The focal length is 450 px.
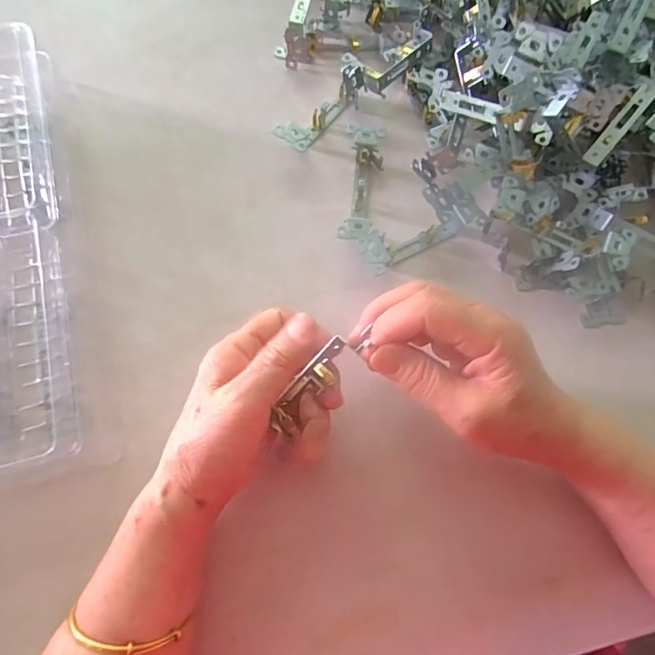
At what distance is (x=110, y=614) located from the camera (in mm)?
241

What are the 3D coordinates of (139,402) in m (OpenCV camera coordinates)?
(-0.137, 0.055, 0.330)

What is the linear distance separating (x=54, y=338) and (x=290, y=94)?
28.6 centimetres

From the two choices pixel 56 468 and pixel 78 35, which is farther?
pixel 78 35

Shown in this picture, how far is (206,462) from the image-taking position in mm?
249

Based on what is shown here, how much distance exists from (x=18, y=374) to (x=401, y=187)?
12.78 inches

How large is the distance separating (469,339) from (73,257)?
29.6 cm

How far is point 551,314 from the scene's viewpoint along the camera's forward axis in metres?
0.36

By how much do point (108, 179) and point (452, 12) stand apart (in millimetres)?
332

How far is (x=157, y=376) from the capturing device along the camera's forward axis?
33.3 centimetres

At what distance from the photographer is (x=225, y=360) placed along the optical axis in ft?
0.90

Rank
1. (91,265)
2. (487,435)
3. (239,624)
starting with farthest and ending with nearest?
(91,265)
(239,624)
(487,435)

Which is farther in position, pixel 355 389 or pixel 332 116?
pixel 332 116

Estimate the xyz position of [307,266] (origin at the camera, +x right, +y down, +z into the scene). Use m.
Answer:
(-0.016, -0.050, 0.370)

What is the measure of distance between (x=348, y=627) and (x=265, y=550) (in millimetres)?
74

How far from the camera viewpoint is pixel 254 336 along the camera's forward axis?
0.29 metres

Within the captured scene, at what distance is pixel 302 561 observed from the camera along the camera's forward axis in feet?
1.02

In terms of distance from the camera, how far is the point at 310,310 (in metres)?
0.36

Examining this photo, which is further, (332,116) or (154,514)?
(332,116)

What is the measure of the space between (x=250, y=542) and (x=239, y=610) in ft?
0.14

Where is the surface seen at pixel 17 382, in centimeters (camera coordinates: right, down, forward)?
(-21.4, 3.8, 31.1)

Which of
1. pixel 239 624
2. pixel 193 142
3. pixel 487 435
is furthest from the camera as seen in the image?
pixel 193 142

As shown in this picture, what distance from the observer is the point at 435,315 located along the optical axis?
0.24 metres
